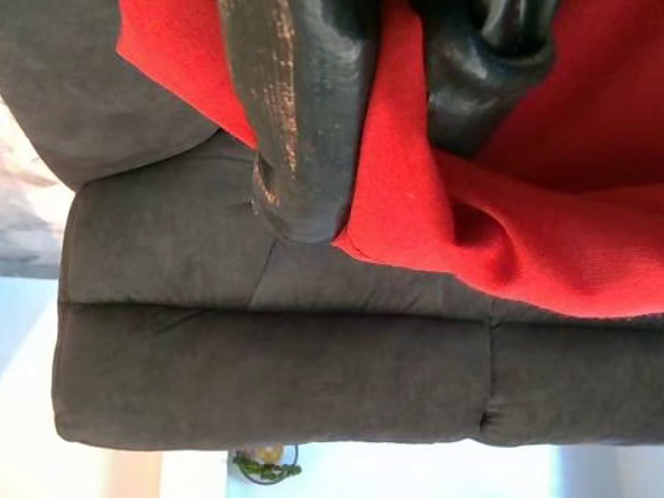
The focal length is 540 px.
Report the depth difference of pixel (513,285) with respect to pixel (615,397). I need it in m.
-0.846 m
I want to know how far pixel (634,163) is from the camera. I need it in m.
0.095 m
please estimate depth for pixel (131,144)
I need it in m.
0.737 m
